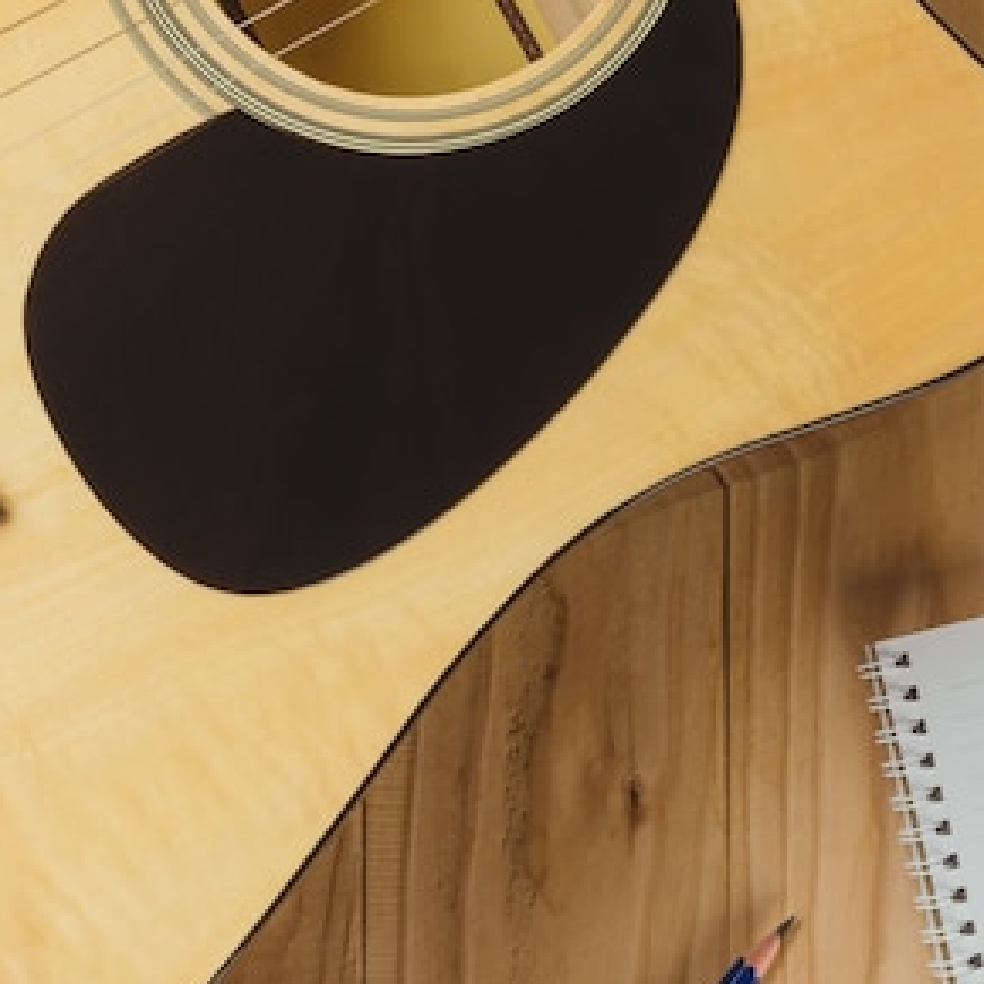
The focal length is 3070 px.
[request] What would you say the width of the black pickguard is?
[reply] ~9.2 cm.
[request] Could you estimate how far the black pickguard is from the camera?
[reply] ~64.3 cm.
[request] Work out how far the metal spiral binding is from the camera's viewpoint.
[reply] ~75.6 cm.
